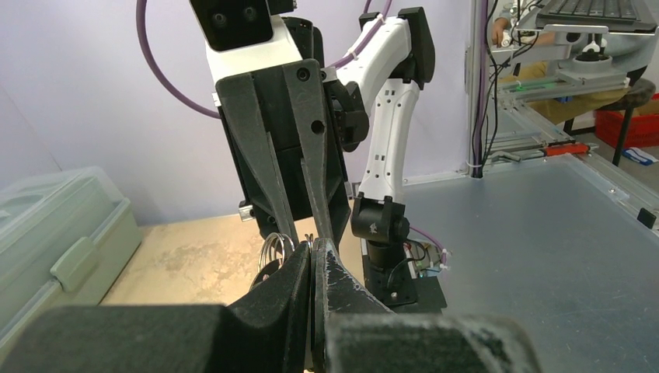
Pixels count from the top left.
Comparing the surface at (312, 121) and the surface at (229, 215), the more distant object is the surface at (229, 215).
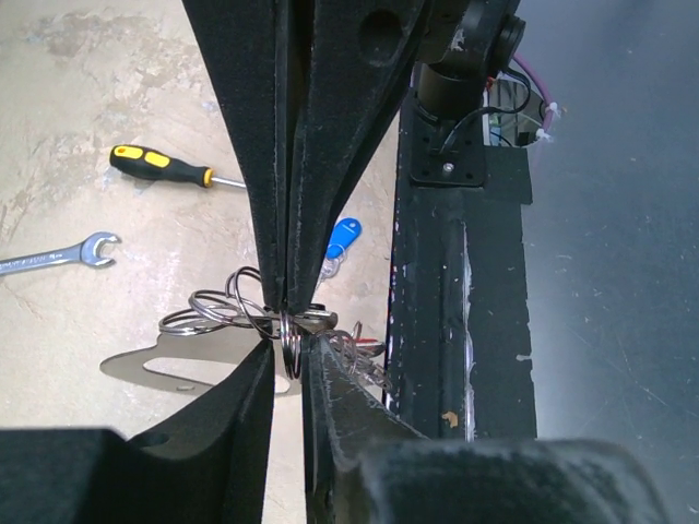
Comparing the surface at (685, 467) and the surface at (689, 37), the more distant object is the surface at (689, 37).
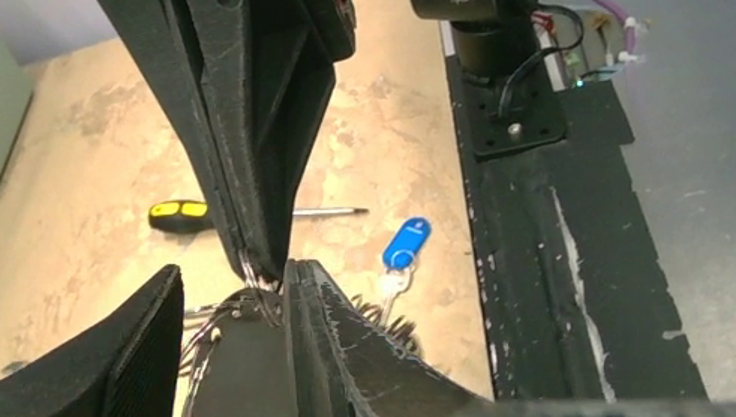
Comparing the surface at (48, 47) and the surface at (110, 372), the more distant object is the surface at (48, 47).
